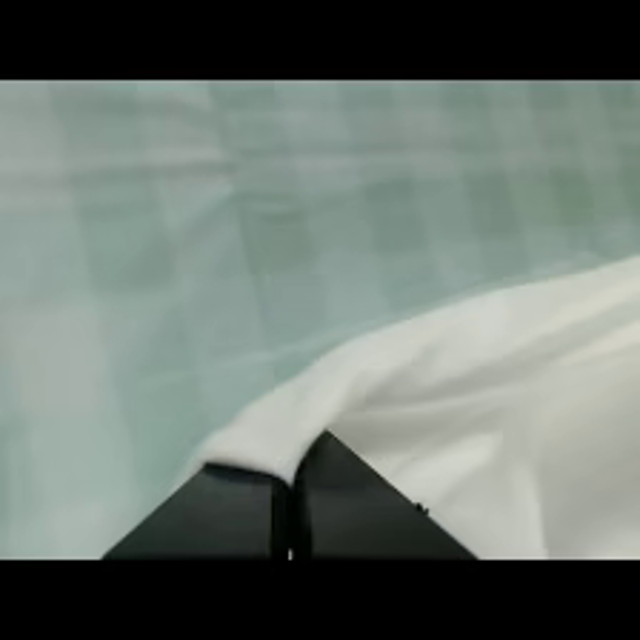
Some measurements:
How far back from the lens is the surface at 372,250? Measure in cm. 36.5cm from the camera.
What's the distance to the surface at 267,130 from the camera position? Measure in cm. Maybe 34.3cm.
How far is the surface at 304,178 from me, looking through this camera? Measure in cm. 34.9cm, roughly.
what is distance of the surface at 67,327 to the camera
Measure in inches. Approximately 11.1in.
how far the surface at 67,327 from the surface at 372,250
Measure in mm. I'd say 163mm.
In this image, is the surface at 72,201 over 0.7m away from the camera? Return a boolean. False
